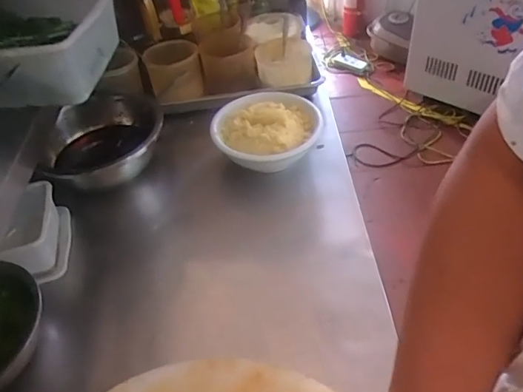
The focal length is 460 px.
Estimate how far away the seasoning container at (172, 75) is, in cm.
105.8
